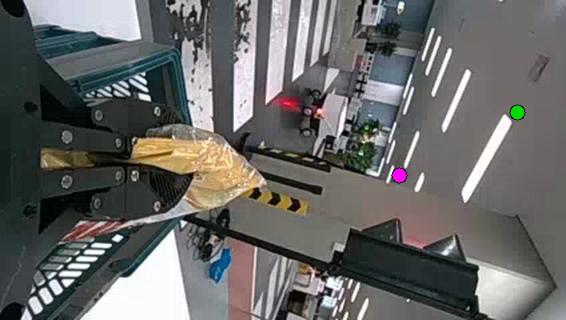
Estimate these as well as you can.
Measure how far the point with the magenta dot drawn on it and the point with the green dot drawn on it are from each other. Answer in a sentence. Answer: They're about 20.3 ft apart.
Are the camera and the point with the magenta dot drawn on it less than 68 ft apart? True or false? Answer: true
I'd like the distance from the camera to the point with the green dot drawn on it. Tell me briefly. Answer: 10.7 ft from the camera.
